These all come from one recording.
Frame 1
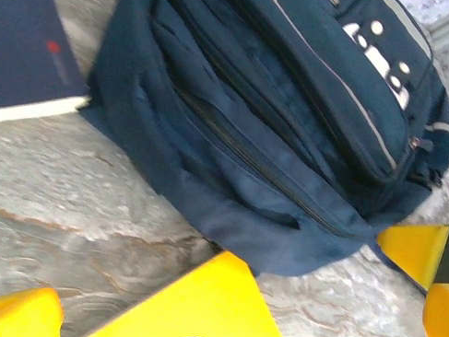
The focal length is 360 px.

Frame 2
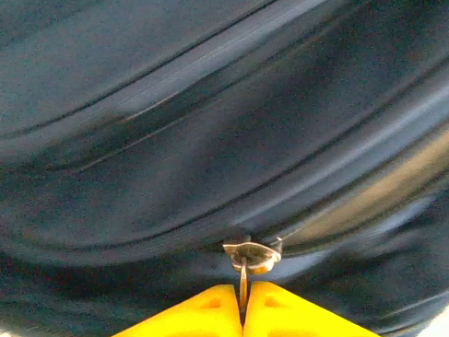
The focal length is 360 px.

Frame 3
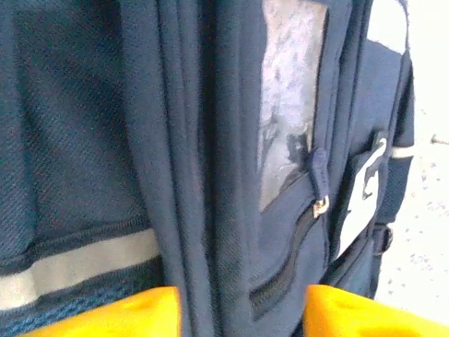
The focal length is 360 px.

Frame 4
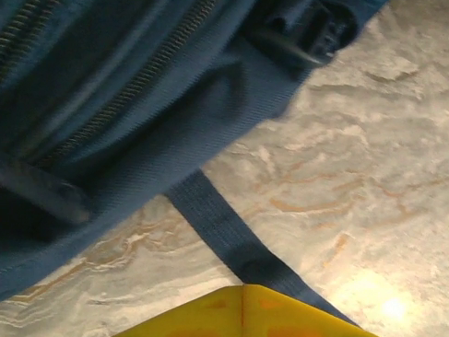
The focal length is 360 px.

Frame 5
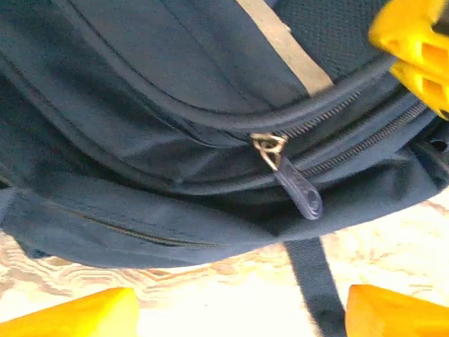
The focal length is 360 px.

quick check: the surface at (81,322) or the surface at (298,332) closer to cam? the surface at (81,322)
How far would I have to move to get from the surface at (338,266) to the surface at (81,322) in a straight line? 202 mm
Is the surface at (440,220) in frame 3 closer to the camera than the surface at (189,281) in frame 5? no
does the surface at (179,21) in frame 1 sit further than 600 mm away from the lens no
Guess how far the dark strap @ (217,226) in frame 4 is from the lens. 200 mm
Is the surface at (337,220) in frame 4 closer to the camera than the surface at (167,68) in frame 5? no
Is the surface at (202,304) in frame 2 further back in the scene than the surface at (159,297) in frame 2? no
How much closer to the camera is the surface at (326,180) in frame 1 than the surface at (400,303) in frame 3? 464 mm
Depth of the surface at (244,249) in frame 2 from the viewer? 84 mm
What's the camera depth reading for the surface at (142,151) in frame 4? 142 mm
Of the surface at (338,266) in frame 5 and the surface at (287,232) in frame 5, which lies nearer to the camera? the surface at (287,232) in frame 5
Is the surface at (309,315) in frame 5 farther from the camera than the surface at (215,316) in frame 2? yes
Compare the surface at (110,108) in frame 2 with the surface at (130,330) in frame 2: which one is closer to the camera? the surface at (130,330) in frame 2
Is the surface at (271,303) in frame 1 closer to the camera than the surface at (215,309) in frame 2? no
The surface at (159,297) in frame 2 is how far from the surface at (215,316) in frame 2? 31 mm
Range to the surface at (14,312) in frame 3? 94 mm
